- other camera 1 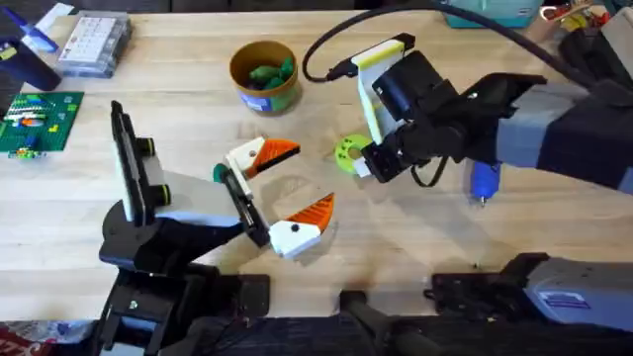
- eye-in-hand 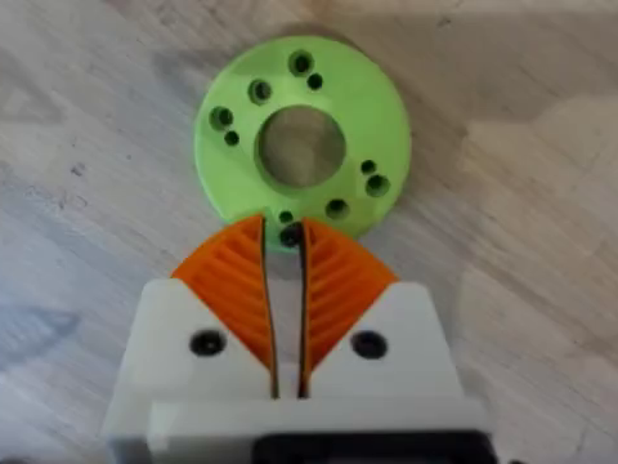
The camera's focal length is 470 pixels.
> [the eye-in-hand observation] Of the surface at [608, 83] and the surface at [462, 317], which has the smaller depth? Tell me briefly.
The surface at [608, 83] is closer to the camera.
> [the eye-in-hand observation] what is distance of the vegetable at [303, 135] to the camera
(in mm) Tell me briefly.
Looks like 209 mm.
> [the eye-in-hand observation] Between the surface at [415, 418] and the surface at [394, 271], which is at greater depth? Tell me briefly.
Looks like the surface at [394, 271].
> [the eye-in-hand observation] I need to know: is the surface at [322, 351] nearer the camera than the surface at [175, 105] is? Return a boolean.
True
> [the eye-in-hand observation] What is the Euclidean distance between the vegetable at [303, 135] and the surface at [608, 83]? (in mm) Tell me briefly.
Looks like 126 mm.
